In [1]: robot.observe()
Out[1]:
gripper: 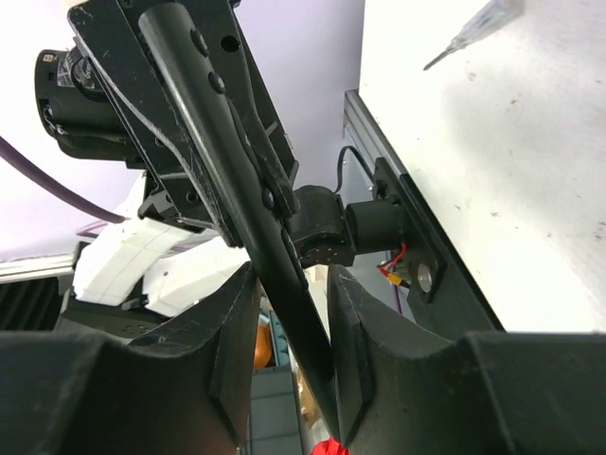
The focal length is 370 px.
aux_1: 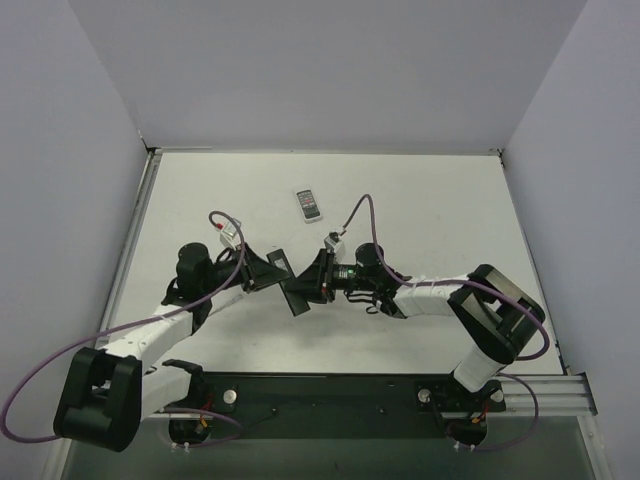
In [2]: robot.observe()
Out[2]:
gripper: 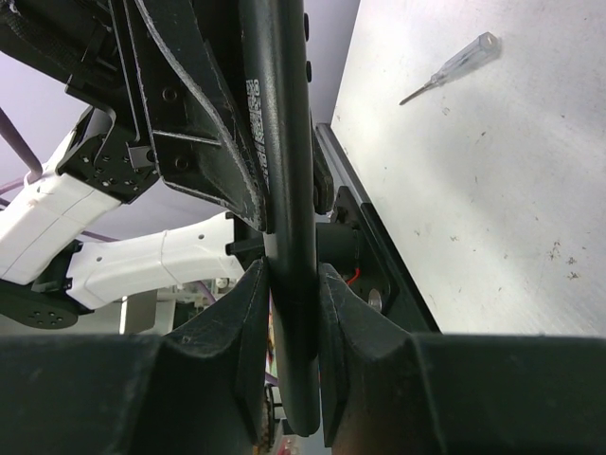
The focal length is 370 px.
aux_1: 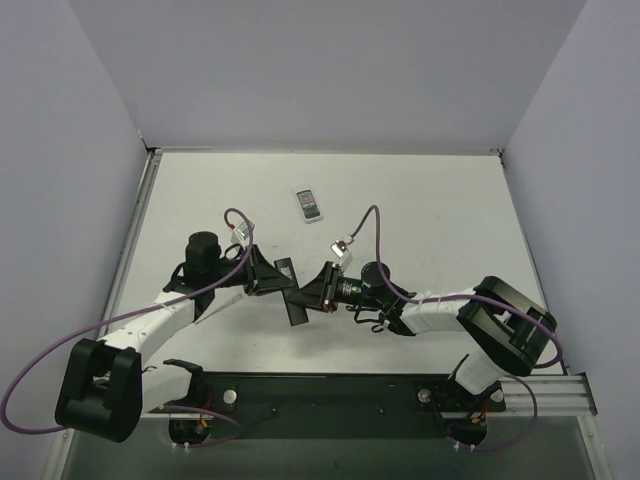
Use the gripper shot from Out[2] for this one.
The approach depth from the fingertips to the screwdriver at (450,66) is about 193 millimeters.
